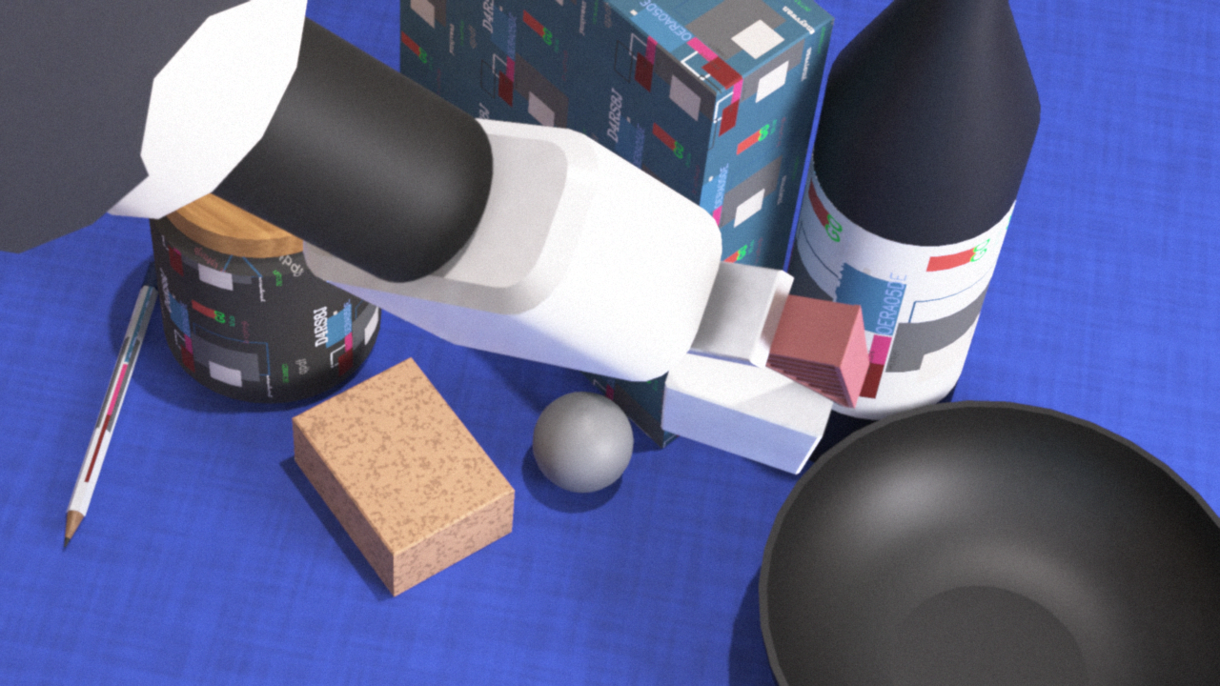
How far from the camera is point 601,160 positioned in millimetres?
554

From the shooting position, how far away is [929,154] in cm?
83.9

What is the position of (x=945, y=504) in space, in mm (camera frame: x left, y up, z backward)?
(-132, -64, -971)

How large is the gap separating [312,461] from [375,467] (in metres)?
0.030

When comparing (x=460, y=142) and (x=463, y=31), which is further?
(x=463, y=31)

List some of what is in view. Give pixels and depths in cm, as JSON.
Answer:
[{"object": "box", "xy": [403, 475], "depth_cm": 94.2}]

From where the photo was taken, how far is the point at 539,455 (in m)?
0.961

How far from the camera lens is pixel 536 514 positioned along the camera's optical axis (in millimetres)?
973

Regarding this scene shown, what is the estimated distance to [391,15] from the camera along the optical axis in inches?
44.25

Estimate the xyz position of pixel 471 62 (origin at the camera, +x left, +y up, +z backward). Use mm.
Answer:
(53, 107, -941)

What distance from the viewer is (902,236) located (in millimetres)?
870

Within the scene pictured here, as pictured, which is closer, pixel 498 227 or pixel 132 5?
pixel 132 5

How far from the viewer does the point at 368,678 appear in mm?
926

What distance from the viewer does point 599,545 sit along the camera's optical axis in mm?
967

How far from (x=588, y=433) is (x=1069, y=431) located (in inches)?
7.38

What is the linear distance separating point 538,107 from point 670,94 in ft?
0.294

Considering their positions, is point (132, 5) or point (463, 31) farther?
point (463, 31)

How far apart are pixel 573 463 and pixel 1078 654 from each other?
208mm
